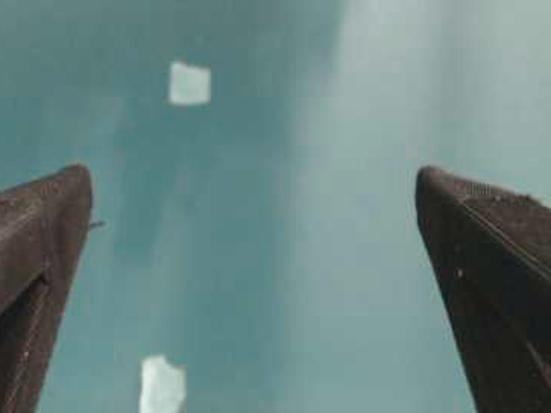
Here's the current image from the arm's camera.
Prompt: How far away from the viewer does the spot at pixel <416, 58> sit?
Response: Estimated at 292 mm.

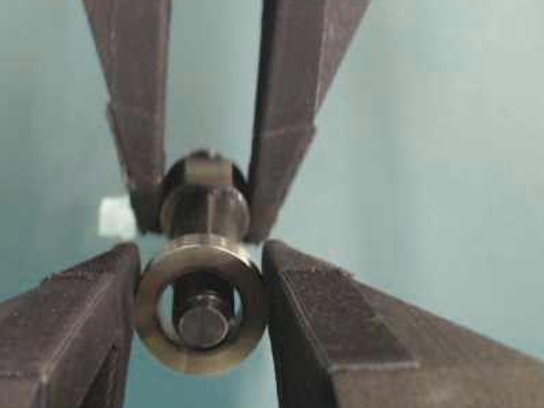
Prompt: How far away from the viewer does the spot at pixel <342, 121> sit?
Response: Estimated at 305 mm.

